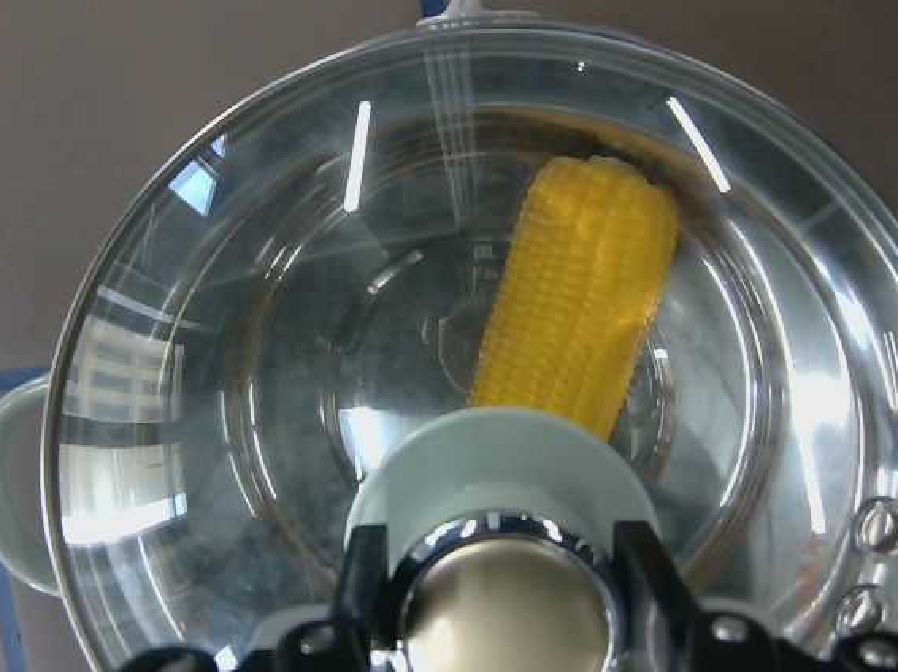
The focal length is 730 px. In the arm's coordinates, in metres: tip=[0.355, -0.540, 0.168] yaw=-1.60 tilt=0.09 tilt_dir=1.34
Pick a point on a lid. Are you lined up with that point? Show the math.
Lid: at (280, 311)
Going straight down, the gripper lands at: (500, 562)
Error right in the picture ≈ -0.075 m
Error up in the picture ≈ 0.046 m
Picture right, in the arm's axes = (cos(yaw), sin(yaw)) = (cos(-1.60), sin(-1.60)) = (-0.029, -1.000)
Picture up, in the arm's axes = (-sin(yaw), cos(yaw)) = (1.000, -0.029)
Move = error right × picture right + error up × picture up = -0.075 × (-0.029, -1.000) + 0.046 × (1.000, -0.029) = (0.048, 0.074) m
Goal = tip + move = (0.355, -0.540) + (0.048, 0.074) = (0.403, -0.466) m
Distance to move = √(0.048² + 0.074²) = 0.088 m
Lined up (within 0.02 m)? 0.088 ≥ 0.02, so no
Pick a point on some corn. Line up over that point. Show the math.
Corn: at (594, 240)
Going straight down, the gripper lands at: (500, 562)
Error right in the picture ≈ 0.028 m
Error up in the picture ≈ 0.069 m
Picture right, in the arm's axes = (cos(yaw), sin(yaw)) = (cos(-1.60), sin(-1.60)) = (-0.029, -1.000)
Picture up, in the arm's axes = (-sin(yaw), cos(yaw)) = (1.000, -0.029)
Move = error right × picture right + error up × picture up = 0.028 × (-0.029, -1.000) + 0.069 × (1.000, -0.029) = (0.068, -0.030) m
Goal = tip + move = (0.355, -0.540) + (0.068, -0.030) = (0.423, -0.570) m
Distance to move = √(0.068² + (-0.030)²) = 0.074 m
Lined up to begin with (within 0.02 m)? 0.074 ≥ 0.02, so no
